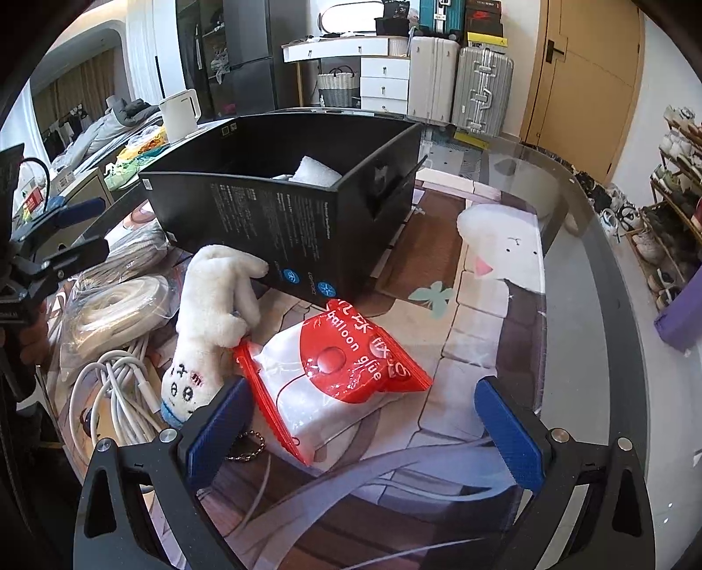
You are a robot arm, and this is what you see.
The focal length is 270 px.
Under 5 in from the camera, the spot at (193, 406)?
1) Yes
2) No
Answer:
1) Yes
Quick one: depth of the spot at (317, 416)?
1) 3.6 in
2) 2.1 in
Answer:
1) 3.6 in
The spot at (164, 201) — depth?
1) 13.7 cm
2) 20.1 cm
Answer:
1) 13.7 cm
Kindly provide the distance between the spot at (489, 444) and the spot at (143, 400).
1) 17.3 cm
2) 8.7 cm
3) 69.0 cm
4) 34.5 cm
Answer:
1) 17.3 cm
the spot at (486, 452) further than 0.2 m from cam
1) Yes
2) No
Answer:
2) No
